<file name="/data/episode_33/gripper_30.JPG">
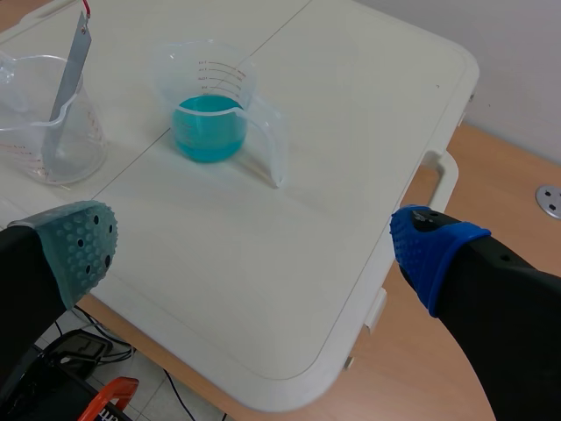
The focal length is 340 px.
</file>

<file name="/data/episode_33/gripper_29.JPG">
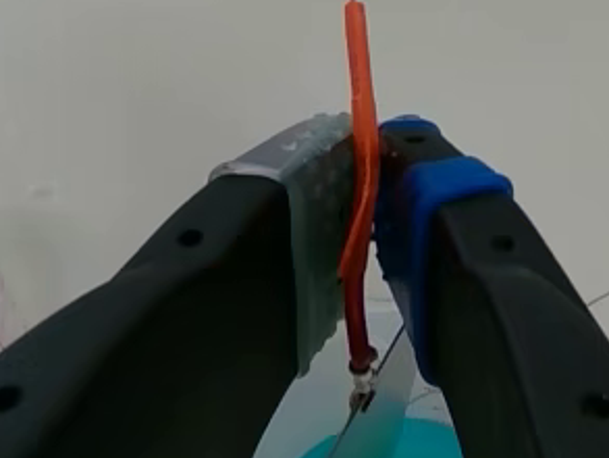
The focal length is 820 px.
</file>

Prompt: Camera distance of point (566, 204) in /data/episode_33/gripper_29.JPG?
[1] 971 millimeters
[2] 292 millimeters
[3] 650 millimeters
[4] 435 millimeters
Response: 2

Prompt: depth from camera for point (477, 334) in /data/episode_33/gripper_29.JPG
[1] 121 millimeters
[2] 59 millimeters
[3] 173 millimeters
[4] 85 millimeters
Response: 4

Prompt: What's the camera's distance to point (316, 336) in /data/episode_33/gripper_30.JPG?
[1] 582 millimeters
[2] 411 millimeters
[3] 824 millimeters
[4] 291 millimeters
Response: 4

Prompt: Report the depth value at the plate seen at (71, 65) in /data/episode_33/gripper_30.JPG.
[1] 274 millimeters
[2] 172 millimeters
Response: 1

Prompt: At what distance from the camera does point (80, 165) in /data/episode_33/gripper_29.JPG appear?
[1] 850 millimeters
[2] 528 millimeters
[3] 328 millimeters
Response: 3

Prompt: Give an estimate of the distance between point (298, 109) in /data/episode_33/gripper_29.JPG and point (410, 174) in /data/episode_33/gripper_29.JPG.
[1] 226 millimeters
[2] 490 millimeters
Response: 1

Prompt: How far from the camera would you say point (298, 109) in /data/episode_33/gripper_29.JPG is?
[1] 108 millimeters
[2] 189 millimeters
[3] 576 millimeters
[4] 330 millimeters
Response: 4

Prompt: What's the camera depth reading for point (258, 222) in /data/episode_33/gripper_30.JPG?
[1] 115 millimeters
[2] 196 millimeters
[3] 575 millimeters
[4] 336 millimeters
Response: 4

